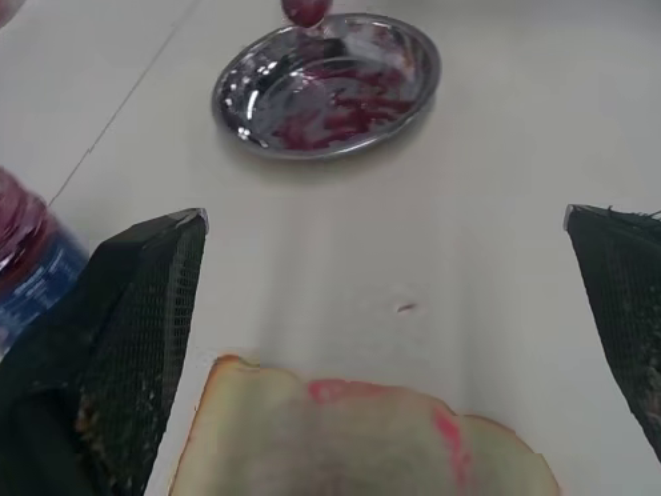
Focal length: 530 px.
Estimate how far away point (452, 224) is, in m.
0.26
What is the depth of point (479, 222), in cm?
25.7
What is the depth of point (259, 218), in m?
0.28
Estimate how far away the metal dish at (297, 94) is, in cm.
31.2
